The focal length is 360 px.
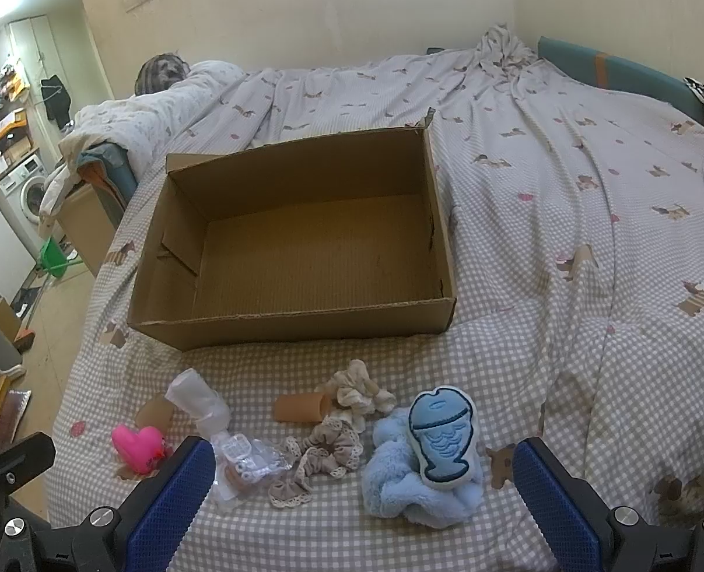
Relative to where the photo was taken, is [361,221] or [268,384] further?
[361,221]

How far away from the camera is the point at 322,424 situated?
0.811 ft

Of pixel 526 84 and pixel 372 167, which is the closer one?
pixel 372 167

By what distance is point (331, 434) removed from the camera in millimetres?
241

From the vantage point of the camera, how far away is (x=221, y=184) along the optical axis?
0.384 meters

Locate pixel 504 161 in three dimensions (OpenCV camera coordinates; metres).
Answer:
(0.246, -0.213, 0.533)

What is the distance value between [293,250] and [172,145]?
0.594 meters

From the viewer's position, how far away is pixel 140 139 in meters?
0.643

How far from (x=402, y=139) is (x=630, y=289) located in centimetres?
28.3

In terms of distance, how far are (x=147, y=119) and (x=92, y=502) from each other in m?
0.805

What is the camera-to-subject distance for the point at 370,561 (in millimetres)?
176

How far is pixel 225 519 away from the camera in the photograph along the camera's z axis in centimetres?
20.7

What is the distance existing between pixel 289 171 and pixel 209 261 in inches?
5.85

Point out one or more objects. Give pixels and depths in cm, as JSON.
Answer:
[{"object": "orange tube", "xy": [299, 407], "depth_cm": 26.9}, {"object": "blue fluffy cloth", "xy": [410, 489], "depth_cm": 18.1}, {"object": "bed", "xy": [573, 285], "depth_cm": 29.9}, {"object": "white rolled cloth", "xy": [197, 396], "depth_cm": 25.7}]

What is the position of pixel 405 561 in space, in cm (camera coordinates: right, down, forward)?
(3.2, 16.8, 17.2)

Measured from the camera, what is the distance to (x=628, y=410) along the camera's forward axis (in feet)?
0.648

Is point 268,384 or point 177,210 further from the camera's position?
point 177,210

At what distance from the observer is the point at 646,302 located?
0.890 feet
